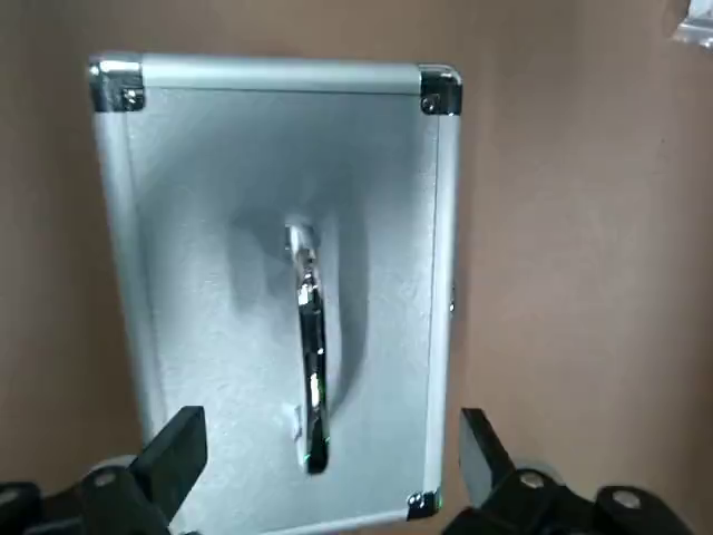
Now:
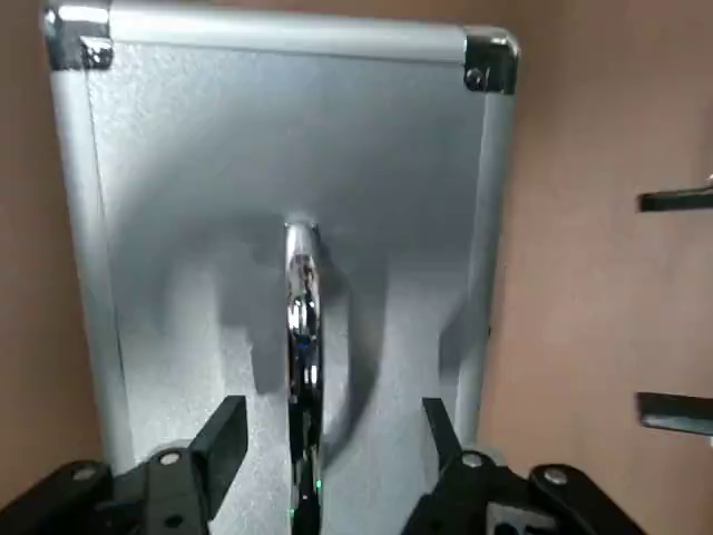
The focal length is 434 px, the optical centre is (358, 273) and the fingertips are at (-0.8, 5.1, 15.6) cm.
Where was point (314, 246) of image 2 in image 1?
[312, 241]
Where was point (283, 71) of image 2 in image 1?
[279, 106]
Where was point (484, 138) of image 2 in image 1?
[438, 150]
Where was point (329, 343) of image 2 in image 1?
[327, 316]
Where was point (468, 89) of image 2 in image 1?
[424, 113]
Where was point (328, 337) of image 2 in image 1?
[326, 310]
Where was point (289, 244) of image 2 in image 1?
[292, 240]
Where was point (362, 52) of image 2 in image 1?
[339, 88]
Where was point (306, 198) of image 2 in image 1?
[303, 203]
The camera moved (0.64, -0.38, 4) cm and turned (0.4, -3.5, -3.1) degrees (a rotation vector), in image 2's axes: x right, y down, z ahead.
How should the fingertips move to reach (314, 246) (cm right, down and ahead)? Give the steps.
Same point in image 1: (312, 241)
Lens distortion: small
Without the rotation = (312, 241) rotated by (-0.4, 3.5, 3.1) degrees = (340, 242)
Parallax in x = 340 − 314 = 26 px
Pixels from centre = 340 − 358 = -18 px
Depth = (focal length × move right − pixels from centre × move ahead) / parallax = (434 × 0.64 − (-18) × 4) / 26 = (277.76 − (-72)) / 26 = 349.76 / 26 = 13.5 cm
Right of the camera = (x − centre x) × depth / focal length = (314 − 358) × 13.5 / 434 = -1.4 cm
Down from the camera = (y − centre y) × depth / focal length = (246 − 273) × 13.5 / 434 = -0.8 cm
From the fingertips = (right, down, depth) − fingertips = (-1.4, -0.8, 13.5) − (-0.8, 5.1, 15.6) = (-0.6, -5.9, -2.1) cm
Is that point where the fingertips would close? no
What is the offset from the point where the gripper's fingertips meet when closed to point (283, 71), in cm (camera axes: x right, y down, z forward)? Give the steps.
Same point in image 1: (279, 106)
Lens distortion: small
Without the rotation = (279, 106) rotated by (-0.4, 3.5, 3.1) degrees = (315, 108)
Parallax in y = 108 − 71 = 37 px
Pixels from centre = 108 − 273 = -165 px
Depth = (focal length × move down − pixels from centre × move ahead) / parallax = (434 × (-0.38) − (-165) × 4) / 37 = (-164.92 − (-660)) / 37 = 495.08 / 37 = 13.4 cm
Right of the camera = (x − centre x) × depth / focal length = (283 − 358) × 13.4 / 434 = -2.3 cm
Down from the camera = (y − centre y) × depth / focal length = (71 − 273) × 13.4 / 434 = -6.2 cm
From the fingertips = (right, down, depth) − fingertips = (-2.3, -6.2, 13.4) − (-0.8, 5.1, 15.6) = (-1.5, -11.3, -2.2) cm
Is that point where the fingertips would close? no
